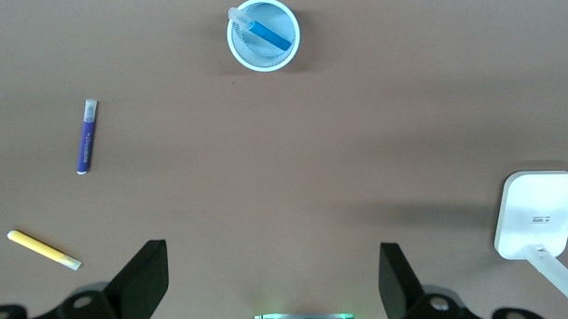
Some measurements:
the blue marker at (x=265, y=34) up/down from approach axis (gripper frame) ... Up by 13.6cm.
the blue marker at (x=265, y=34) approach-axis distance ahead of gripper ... 33.2cm.
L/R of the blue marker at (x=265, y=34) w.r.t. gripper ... Left.
